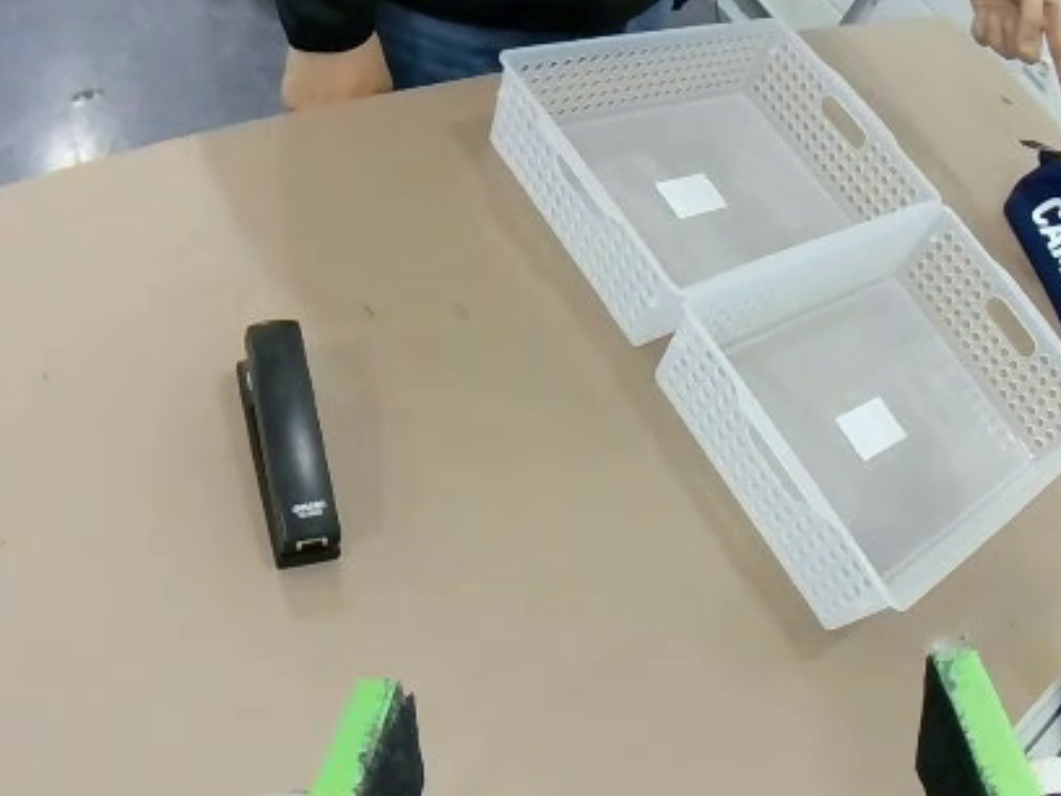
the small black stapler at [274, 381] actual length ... 4.7in
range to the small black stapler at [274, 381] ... 16.8in
